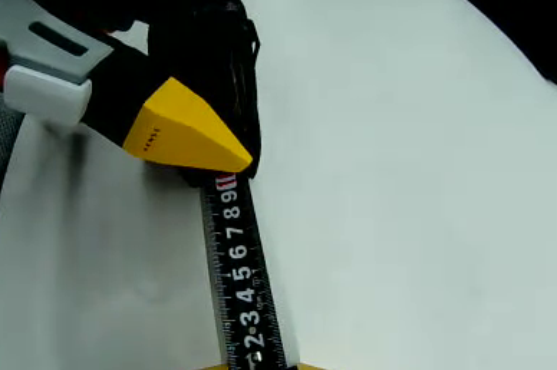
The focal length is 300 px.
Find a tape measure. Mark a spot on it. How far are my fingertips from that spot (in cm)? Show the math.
Where the fingertips would meet: at (272, 354), depth: about 12.5 cm
Tape measure: at (241, 294), depth: about 11.9 cm
Forward = object depth - fingertip depth = 11.9 - 12.5 = -0.6 cm
Right of the fingertips: about -1.3 cm
Down from the fingertips: about -3.0 cm
Straight-line distance = sqrt(forward^2 + right^2 + down^2) = sqrt((-0.6)^2 + (-1.3)^2 + (-3.0)^2) = 3.3 cm
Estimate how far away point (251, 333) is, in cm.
11.2
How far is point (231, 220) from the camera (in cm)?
13.3
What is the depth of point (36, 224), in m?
0.16
